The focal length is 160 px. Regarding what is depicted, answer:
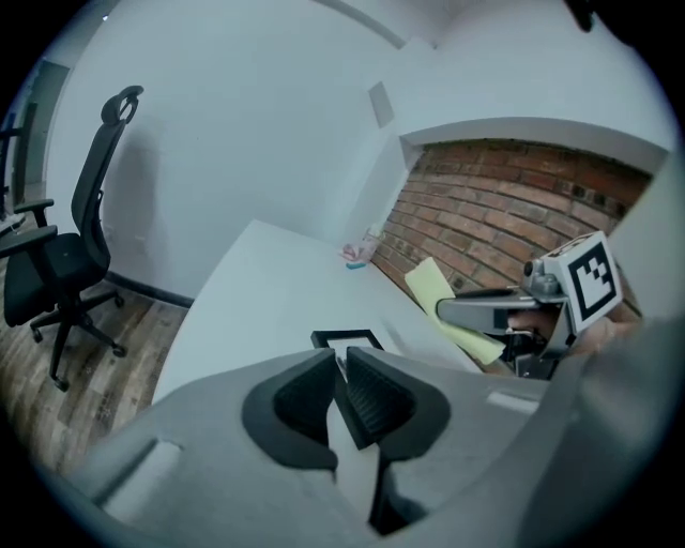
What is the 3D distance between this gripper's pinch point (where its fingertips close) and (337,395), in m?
0.090

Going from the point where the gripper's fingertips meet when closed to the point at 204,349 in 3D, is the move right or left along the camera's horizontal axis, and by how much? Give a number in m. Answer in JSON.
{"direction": "left", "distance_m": 0.148}

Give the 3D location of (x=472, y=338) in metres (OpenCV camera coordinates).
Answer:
(0.134, 0.069, 0.131)

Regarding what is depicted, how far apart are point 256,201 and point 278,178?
0.159 metres

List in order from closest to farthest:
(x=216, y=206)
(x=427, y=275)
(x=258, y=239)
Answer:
1. (x=427, y=275)
2. (x=258, y=239)
3. (x=216, y=206)

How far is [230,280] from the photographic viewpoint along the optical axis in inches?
9.35

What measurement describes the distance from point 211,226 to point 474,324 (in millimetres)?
1004

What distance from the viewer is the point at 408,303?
0.531 m

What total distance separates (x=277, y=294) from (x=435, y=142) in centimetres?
99.3

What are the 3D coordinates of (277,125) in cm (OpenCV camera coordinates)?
(-29.9, -68.9, 58.1)

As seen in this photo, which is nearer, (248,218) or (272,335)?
(272,335)

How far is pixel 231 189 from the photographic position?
64.3 centimetres

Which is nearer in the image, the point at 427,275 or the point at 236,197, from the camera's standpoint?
the point at 427,275

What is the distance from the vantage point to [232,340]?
15.5 centimetres

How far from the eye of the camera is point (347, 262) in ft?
2.117

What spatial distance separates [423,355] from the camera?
28.3 cm

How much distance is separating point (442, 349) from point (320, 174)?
34.32 inches

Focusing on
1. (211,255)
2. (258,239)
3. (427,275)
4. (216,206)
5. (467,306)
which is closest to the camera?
(467,306)

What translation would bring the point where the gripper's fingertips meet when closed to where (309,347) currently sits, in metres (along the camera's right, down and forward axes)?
(-0.049, 0.048, 0.090)

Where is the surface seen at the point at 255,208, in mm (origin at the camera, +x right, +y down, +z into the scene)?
(-423, -311, 714)

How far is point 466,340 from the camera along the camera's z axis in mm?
137

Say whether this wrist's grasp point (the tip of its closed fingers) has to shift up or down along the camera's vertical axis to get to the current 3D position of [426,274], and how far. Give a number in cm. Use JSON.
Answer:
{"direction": "up", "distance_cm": 4.9}

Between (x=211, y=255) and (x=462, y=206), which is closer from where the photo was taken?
(x=462, y=206)

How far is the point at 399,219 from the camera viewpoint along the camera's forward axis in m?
0.748

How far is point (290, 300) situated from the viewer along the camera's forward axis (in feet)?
0.891

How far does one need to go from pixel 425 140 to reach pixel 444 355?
88.3 cm

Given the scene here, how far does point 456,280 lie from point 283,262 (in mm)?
519
